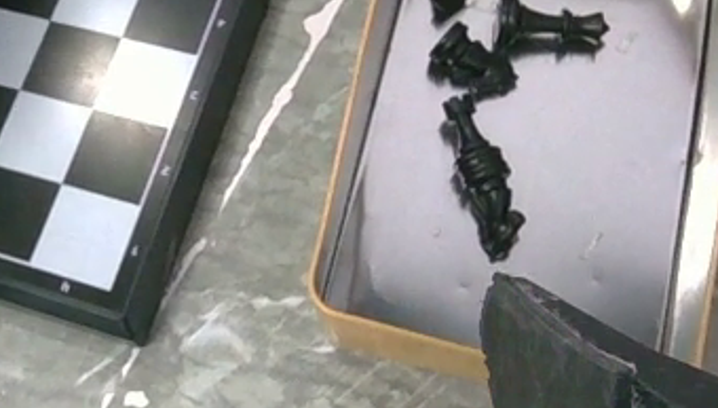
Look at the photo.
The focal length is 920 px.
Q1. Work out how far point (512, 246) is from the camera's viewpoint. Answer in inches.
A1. approximately 13.1 inches

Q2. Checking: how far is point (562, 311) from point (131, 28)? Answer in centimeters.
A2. approximately 26.8 centimeters

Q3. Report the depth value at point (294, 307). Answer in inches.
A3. approximately 13.0 inches

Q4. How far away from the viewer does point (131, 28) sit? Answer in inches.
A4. approximately 13.9 inches

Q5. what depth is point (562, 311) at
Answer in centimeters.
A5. approximately 12.5 centimeters

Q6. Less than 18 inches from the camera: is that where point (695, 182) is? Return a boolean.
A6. true

